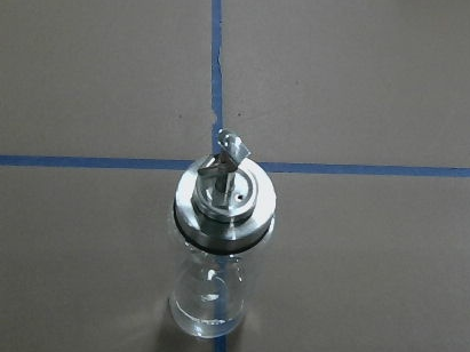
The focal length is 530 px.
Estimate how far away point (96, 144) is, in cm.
45.5
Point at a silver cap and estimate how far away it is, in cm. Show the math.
Pixel: (226, 197)
Opposite edges: (190, 242), (258, 165)
Span in the image = sqrt((258 - 190)^2 + (242 - 165)^2) = 103 px
Real span ≈ 5.2 cm
Depth = focal length * real span / span in the image = 530 * 5.2 / 103 = 26.8 cm
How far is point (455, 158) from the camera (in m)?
0.523
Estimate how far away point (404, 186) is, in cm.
49.4
